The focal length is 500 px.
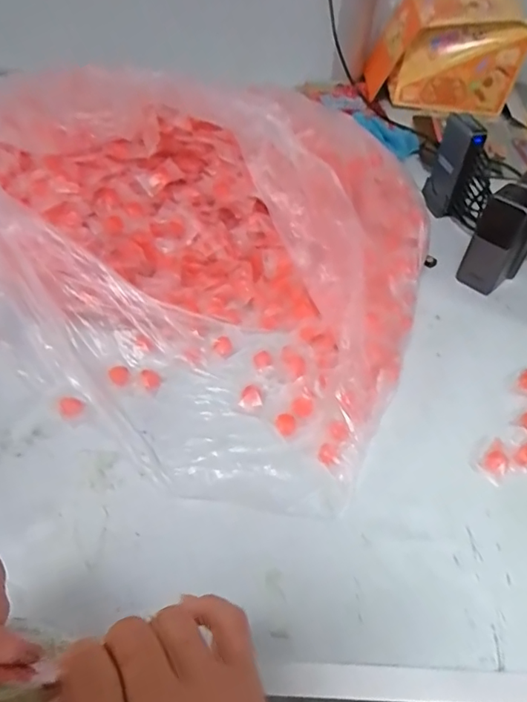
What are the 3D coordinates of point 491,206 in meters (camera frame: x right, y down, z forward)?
(0.284, -0.177, 0.643)

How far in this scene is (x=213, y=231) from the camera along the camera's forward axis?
2.075ft

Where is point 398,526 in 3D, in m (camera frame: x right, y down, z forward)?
(0.126, 0.164, 0.454)

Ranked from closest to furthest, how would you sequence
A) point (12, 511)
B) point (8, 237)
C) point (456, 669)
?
point (456, 669), point (12, 511), point (8, 237)

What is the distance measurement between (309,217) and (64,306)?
0.29m

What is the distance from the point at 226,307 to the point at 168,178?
0.17 metres

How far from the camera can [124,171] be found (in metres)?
0.62

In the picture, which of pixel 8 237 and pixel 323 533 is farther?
pixel 8 237

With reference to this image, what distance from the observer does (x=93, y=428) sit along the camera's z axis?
509mm

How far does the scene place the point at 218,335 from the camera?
0.59 metres

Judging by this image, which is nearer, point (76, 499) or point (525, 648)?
point (525, 648)

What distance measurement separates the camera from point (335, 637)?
38.7 centimetres

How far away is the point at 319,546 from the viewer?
439 millimetres

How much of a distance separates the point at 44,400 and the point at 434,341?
0.46m

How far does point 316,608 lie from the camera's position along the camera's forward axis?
1.324 ft

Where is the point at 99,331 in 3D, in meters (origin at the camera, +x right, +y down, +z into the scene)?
(-0.186, -0.021, 0.572)

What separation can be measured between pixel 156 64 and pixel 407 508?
0.96m

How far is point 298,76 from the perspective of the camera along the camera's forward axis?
108.9cm

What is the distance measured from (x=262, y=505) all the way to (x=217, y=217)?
37.3cm

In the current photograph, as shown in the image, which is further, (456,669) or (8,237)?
(8,237)

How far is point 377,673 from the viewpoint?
36.8cm

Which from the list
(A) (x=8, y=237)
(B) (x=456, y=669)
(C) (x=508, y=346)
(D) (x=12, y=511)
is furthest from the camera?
(C) (x=508, y=346)

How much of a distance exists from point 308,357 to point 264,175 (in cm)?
22.2
